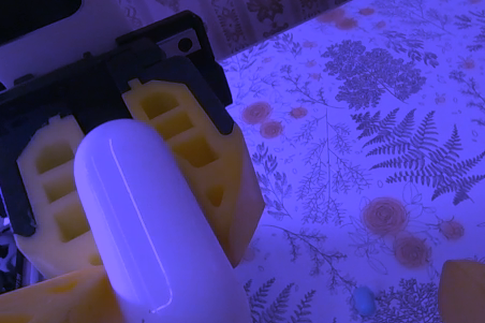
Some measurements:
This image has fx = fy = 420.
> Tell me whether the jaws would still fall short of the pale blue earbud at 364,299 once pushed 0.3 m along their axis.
nope
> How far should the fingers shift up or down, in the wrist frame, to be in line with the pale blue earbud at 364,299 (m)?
down: 0.186 m
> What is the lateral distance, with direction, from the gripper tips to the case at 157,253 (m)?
left: 0.024 m
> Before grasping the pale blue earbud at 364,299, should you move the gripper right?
yep
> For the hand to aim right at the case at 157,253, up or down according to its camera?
up
